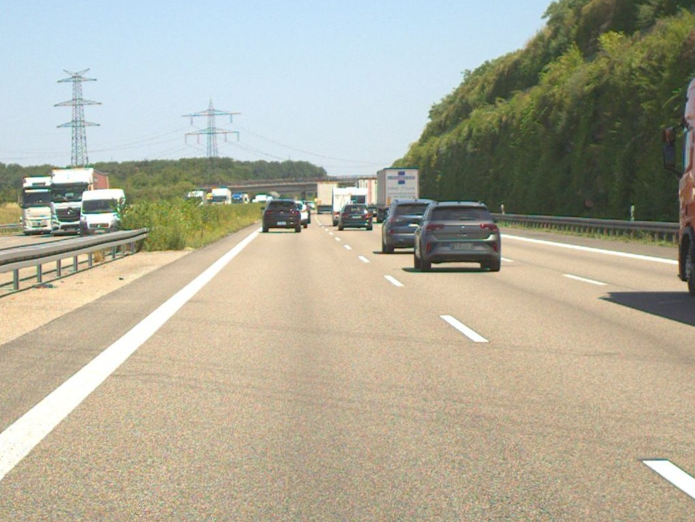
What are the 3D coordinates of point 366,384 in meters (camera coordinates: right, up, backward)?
(0.15, -1.02, -19.55)

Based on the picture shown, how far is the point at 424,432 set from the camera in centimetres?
1554

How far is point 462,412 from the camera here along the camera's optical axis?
17.0 metres

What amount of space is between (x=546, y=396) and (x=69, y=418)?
4.07 metres

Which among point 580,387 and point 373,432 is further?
point 580,387

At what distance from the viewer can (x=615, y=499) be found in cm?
1215

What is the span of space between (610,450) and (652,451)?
0.27 metres

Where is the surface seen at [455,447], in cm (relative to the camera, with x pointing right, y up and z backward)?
(66, -115, -1452)

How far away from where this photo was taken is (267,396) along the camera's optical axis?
714 inches

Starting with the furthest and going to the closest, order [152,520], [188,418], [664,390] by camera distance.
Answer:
[664,390] → [188,418] → [152,520]

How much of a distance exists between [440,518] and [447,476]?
167cm

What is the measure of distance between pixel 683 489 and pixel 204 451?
319 cm

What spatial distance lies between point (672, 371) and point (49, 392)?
5.66 metres

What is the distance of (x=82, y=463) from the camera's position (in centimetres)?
1363

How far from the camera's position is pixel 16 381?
19.4 metres

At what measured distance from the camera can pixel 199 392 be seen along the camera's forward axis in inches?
736

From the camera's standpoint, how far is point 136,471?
13.2 meters

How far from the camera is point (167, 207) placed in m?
77.0

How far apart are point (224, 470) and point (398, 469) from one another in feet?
3.28

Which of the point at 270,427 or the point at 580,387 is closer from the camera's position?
the point at 270,427

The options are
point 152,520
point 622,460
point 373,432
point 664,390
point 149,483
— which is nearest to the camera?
point 152,520

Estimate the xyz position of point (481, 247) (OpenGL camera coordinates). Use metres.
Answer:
(2.86, 0.28, -50.06)
